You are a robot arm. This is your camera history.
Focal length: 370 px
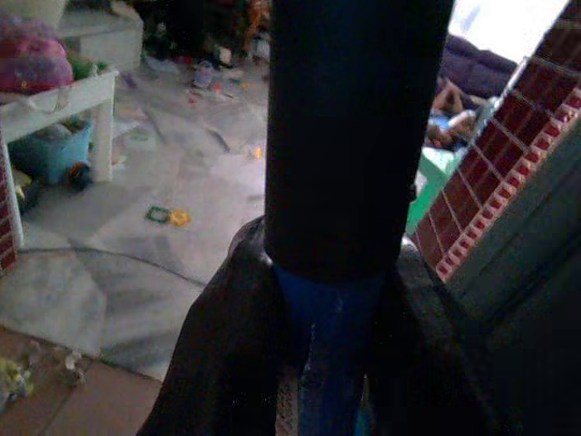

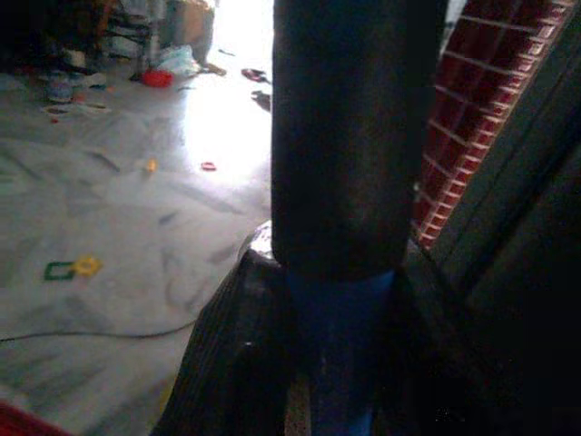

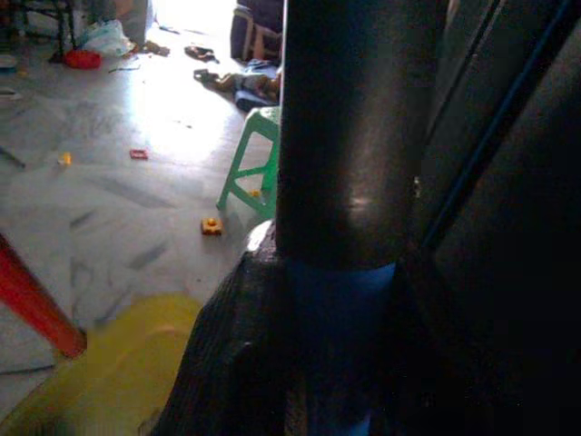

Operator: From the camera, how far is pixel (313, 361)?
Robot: 0.071m.
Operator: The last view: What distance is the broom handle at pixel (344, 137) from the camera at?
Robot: 0.057m.
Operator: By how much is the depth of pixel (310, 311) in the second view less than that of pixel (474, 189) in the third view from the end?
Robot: 0.544m.
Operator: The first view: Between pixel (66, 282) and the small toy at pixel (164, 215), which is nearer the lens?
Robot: Pixel (66, 282).
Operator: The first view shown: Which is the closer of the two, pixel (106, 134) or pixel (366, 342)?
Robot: Pixel (366, 342).
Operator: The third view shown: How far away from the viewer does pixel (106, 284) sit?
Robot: 1.069m.
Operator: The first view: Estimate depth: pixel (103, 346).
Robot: 0.890m.
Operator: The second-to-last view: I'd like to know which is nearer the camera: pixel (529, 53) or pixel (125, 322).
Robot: Pixel (529, 53).
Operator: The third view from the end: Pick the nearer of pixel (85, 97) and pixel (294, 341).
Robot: Pixel (294, 341).
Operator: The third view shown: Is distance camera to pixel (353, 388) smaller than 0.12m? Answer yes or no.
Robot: Yes.
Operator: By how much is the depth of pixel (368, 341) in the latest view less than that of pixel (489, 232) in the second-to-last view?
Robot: 0.515m.
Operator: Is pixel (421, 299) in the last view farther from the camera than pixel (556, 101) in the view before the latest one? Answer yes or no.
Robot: No.
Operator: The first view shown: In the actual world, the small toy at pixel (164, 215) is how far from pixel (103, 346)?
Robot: 0.526m.
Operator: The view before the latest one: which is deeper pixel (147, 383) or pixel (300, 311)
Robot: Pixel (147, 383).
